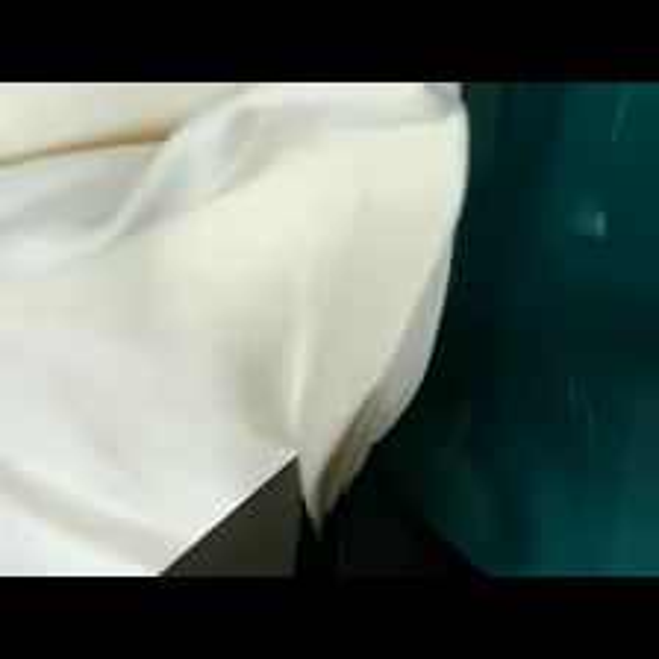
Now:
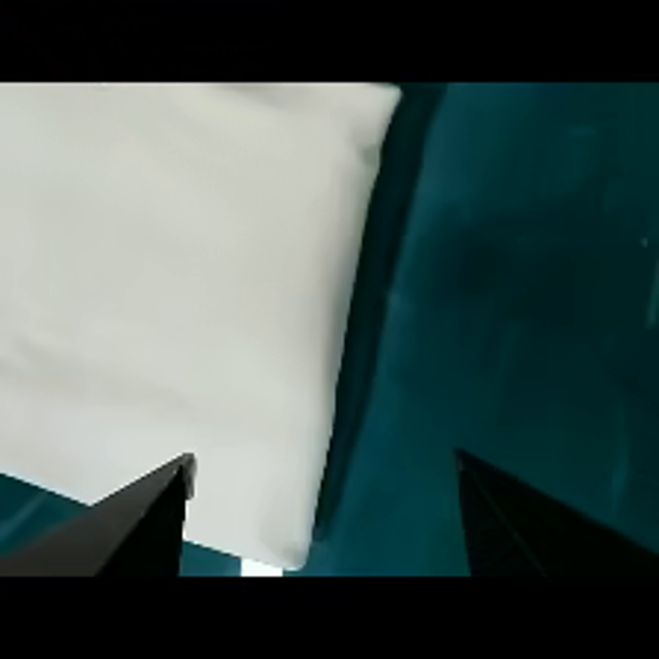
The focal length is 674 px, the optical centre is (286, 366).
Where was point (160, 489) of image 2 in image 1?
on the gripper
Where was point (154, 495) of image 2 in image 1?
on the gripper
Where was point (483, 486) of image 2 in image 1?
on the gripper
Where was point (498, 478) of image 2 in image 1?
on the gripper
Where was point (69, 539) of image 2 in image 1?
on the gripper
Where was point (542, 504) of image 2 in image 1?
on the gripper
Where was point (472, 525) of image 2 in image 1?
on the gripper
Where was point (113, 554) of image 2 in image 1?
on the gripper
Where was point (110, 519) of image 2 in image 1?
on the gripper
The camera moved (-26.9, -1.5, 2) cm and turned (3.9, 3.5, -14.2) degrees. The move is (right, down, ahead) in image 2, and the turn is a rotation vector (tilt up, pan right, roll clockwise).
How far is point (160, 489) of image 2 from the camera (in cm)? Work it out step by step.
Same point in image 1: it moves with the camera, so can't triangulate
Depth by eye ≈ 14.3 cm
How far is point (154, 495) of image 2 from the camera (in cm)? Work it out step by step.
Same point in image 1: it moves with the camera, so can't triangulate
Depth by eye ≈ 14.0 cm
